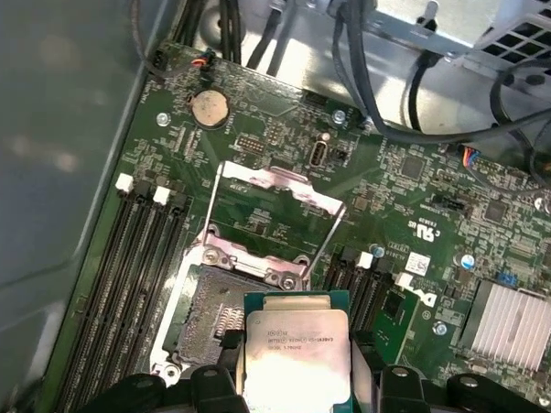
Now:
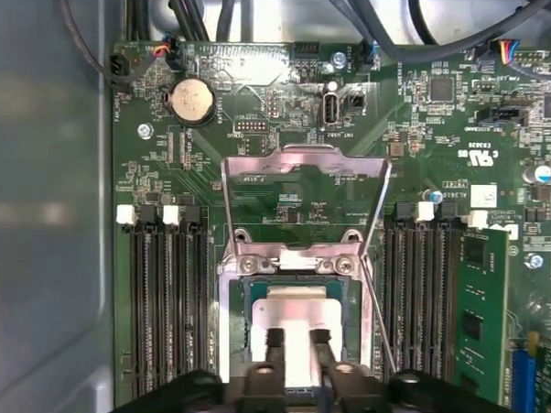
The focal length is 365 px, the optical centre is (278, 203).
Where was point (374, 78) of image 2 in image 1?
[362, 140]
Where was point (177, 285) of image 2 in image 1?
[145, 253]
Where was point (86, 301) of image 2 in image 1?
[67, 242]
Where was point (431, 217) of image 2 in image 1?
[368, 266]
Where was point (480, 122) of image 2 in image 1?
[434, 204]
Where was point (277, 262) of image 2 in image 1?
[235, 261]
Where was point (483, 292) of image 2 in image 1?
[388, 339]
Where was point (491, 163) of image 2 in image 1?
[431, 239]
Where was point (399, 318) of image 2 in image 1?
hidden
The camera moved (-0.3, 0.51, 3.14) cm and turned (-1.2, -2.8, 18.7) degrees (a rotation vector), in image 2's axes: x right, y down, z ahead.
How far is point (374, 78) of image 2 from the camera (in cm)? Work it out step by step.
Match in image 1: (362, 140)
Lens distortion: small
With the camera's turn undone = (362, 140) rotated by (1.2, 2.8, -18.7) degrees = (355, 105)
Disparity in y = 105 - 78 = 27 px
Pixels from centre = 105 - 203 = -98 px
Depth = (focal length * move down - pixels from centre * move ahead) / disparity = (365 * 0.51 - (-98) * 3.14) / 27 = (186.15 - (-307.72)) / 27 = 493.87 / 27 = 18.3 cm
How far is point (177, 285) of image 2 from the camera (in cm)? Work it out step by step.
Match in image 1: (145, 253)
Lens distortion: small
With the camera's turn undone = (145, 253) rotated by (1.2, 2.8, -18.7) degrees = (186, 281)
Disparity in x = 186 - 177 = 9 px, too small to triangulate
Estimated depth ~ 17.7 cm
